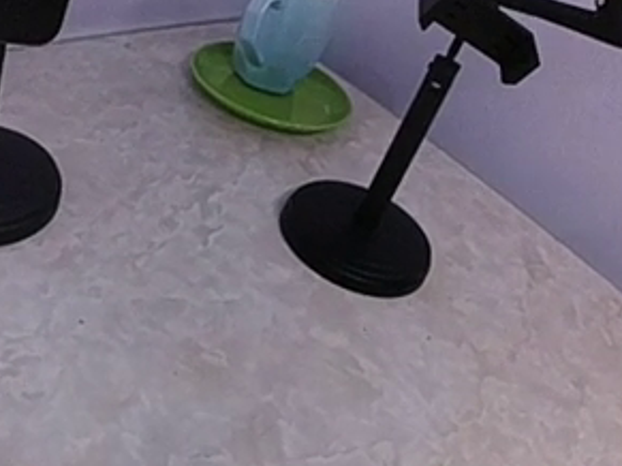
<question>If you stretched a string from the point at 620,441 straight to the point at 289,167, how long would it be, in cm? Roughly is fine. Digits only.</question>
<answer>32</answer>
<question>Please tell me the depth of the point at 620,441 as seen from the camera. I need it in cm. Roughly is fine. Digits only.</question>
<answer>48</answer>
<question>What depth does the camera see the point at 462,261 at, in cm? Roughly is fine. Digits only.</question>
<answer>58</answer>
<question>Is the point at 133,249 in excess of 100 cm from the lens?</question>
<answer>nope</answer>
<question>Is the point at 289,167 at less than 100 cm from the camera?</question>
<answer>yep</answer>
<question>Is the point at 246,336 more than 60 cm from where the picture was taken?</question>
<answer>nope</answer>
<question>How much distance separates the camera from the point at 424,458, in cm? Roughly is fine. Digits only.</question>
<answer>40</answer>
